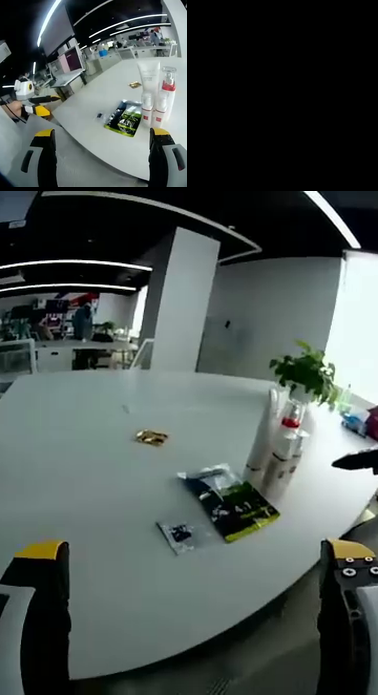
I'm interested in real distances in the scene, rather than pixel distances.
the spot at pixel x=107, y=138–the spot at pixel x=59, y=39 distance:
79 cm
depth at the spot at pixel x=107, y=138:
23 cm
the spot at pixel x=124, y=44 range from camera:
379 cm
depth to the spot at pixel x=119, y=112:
31 cm
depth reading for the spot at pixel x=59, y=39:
56 cm
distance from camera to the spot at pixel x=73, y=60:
73 cm
